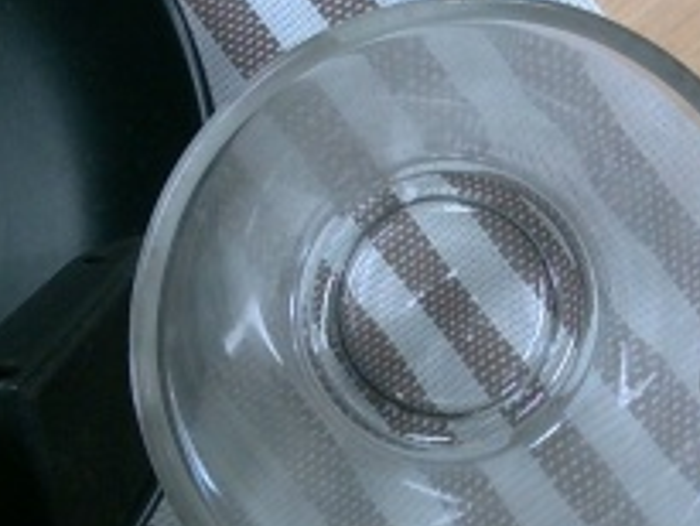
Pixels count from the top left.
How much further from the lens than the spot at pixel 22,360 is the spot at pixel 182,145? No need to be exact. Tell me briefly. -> About 3 in.
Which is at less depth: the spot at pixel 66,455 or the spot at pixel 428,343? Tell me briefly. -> Closer: the spot at pixel 66,455
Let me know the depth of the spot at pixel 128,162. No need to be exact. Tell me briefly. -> That's 6 in.
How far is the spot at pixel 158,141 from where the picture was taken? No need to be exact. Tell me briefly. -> Depth: 6 in.
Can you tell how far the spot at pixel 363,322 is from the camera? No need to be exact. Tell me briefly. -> I'd estimate 6 in.
